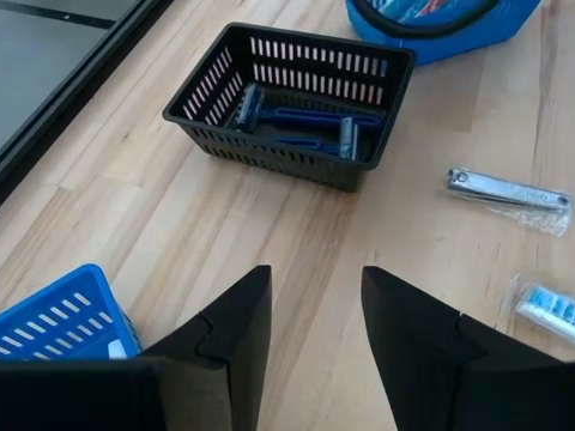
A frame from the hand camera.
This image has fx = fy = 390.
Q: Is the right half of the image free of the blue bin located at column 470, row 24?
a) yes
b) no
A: b) no
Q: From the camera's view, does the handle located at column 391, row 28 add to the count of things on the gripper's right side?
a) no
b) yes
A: b) yes
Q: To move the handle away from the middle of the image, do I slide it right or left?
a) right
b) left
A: a) right
